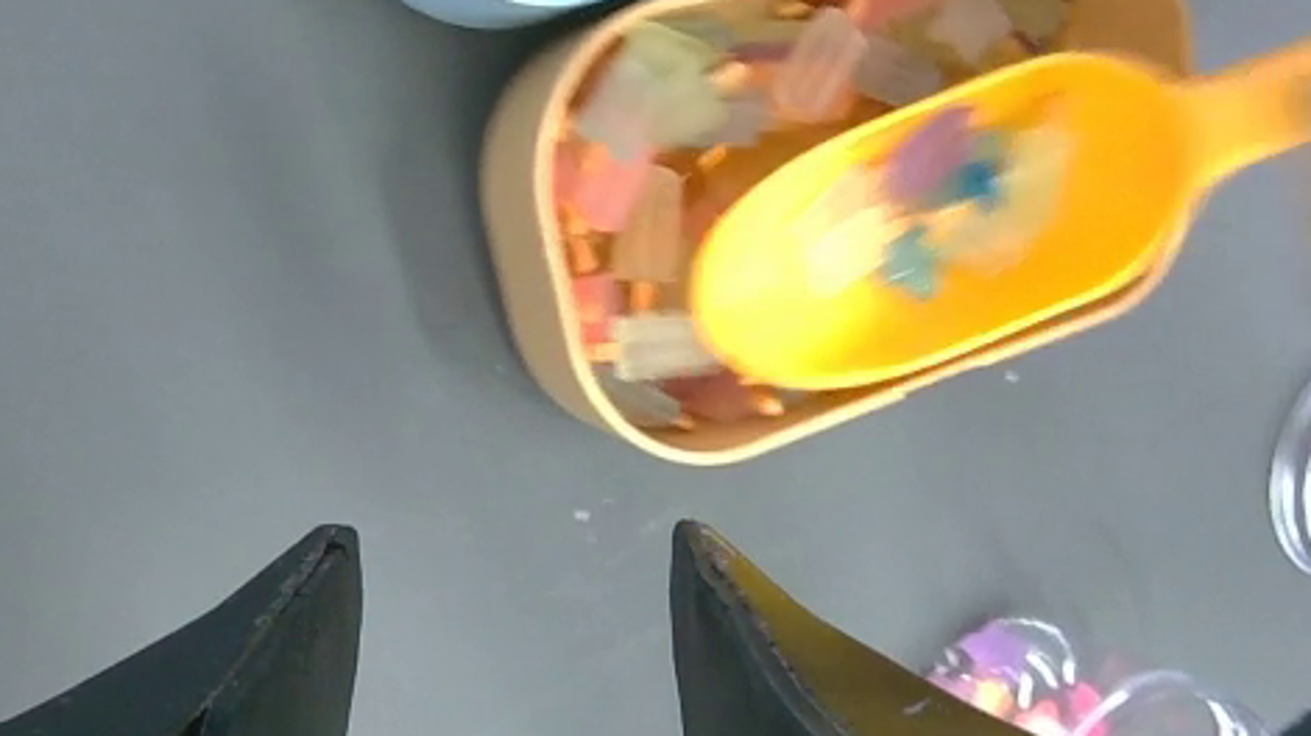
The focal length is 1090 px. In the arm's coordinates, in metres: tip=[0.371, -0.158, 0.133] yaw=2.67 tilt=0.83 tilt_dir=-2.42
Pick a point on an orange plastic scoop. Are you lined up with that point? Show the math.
Orange plastic scoop: pixel (1133, 146)
Where the gripper would land if it went straight down: (335, 443)
Offset right in the picture ≈ 0.181 m
Offset up in the picture ≈ 0.069 m
Picture right, in the arm's axes = (cos(yaw), sin(yaw)) = (cos(2.67), sin(2.67)) = (-0.891, 0.454)
Picture up, in the arm's axes = (-sin(yaw), cos(yaw)) = (-0.454, -0.891)
Move = offset right × picture right + offset up × picture up = 0.181 × (-0.891, 0.454) + 0.069 × (-0.454, -0.891) = (-0.193, 0.021) m
Goal = tip + move = (0.371, -0.158) + (-0.193, 0.021) = (0.178, -0.137) m
Length of the move = √((-0.193)² + 0.021²) = 0.194 m
Lined up (within 0.02 m)? 0.194 ≥ 0.02, so no
